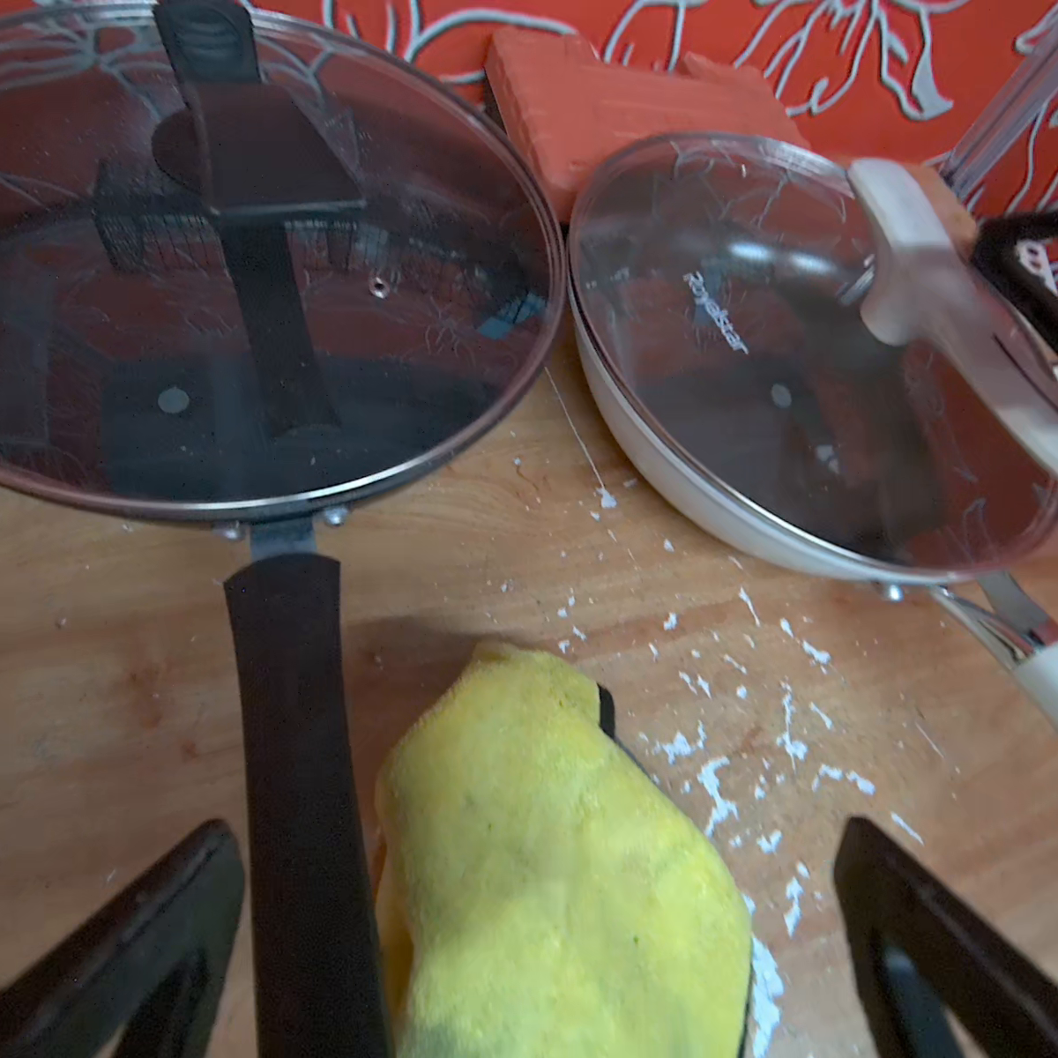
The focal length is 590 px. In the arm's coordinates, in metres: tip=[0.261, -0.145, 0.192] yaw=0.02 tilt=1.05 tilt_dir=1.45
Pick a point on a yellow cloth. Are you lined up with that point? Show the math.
Yellow cloth: at (562, 912)
Where the gripper would land if it went straight down: (452, 879)
Error right in the image ≈ 0.039 m
Error up in the image ≈ -0.008 m
Image right, in the arm's axes = (cos(yaw), sin(yaw)) = (cos(0.02), sin(0.02)) = (1.000, 0.020)
Image up, in the arm's axes = (-sin(yaw), cos(yaw)) = (-0.020, 1.000)
Move = error right * image right + error up * image up = 0.039 * (1.000, 0.020) + (-0.008) * (-0.020, 1.000) = (0.039, -0.007) m
Target = tip + move = (0.261, -0.145) + (0.039, -0.007) = (0.300, -0.152) m
Length of the move = sqrt(0.039^2 + (-0.007)^2) = 0.040 m
Lined up (within 0.02 m)? 0.040 >= 0.02, so no
